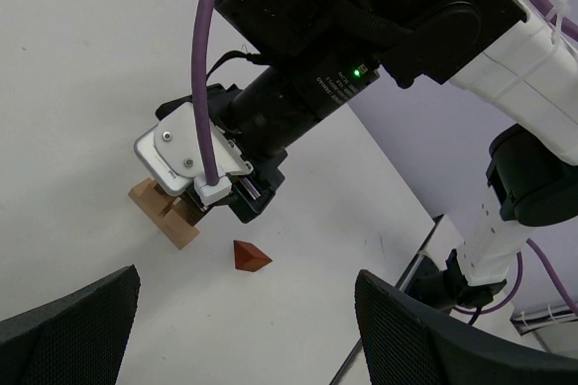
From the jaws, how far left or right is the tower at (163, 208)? 104 millimetres left
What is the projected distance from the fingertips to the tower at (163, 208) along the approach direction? 211 millimetres
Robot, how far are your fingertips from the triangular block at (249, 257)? 331 millimetres
